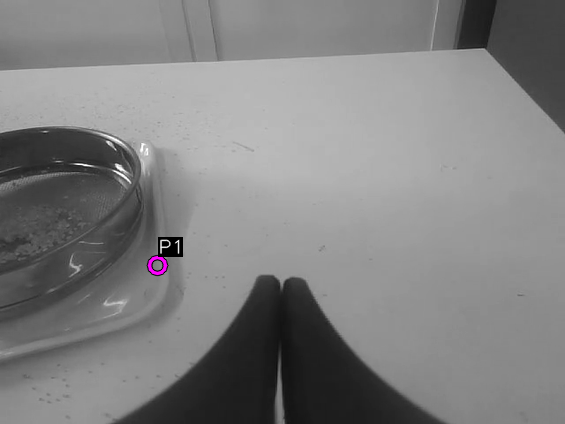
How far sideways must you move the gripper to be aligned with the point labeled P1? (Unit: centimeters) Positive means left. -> 9.6
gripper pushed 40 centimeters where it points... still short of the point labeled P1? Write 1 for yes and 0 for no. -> 0
